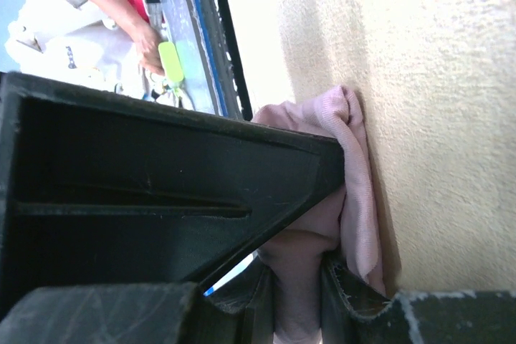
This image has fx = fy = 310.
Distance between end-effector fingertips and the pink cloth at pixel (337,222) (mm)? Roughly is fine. 46
